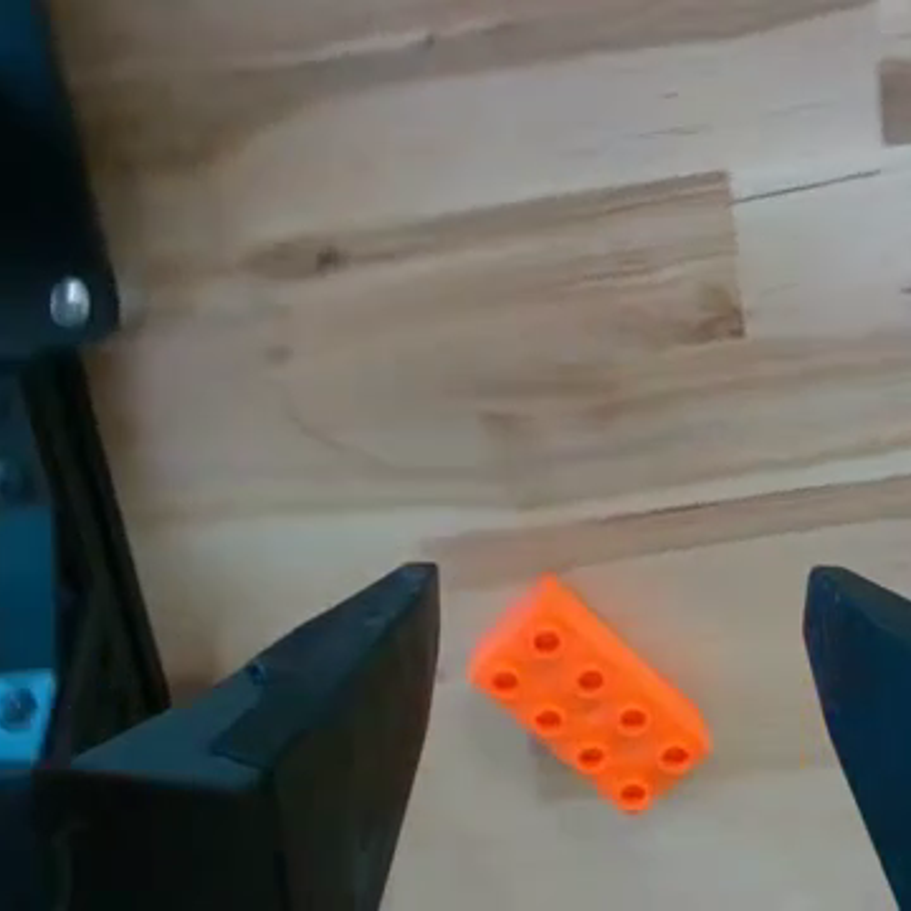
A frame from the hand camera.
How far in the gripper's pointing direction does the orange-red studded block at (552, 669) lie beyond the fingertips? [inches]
3.7 inches
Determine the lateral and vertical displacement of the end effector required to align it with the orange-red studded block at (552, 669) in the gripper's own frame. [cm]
left by 1.3 centimetres, down by 7.4 centimetres
